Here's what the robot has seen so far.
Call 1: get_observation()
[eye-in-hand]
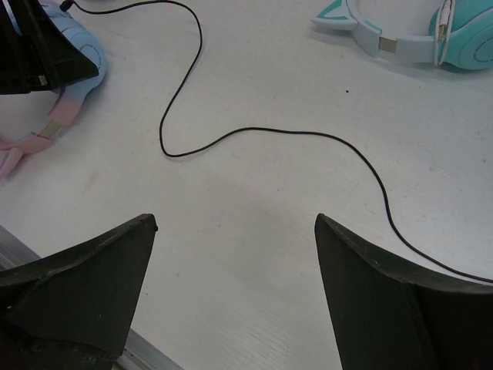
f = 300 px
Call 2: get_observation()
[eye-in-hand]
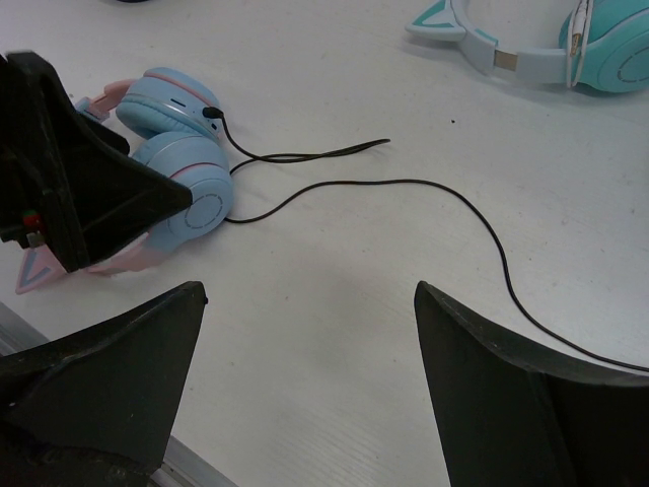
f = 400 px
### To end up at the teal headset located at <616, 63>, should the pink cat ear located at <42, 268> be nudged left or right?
right

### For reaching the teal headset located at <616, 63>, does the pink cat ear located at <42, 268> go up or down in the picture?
up

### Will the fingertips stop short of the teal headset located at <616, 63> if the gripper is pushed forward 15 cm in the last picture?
yes

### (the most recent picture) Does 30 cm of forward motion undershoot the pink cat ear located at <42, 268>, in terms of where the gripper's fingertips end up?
no

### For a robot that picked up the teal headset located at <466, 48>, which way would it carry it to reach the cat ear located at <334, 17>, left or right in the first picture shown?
left

